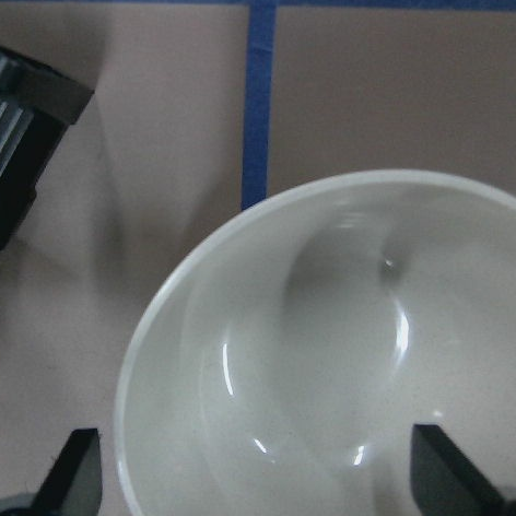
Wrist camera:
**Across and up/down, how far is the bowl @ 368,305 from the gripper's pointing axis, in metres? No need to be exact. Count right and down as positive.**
(0.05, -0.03)

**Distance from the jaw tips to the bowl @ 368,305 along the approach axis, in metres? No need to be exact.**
0.05

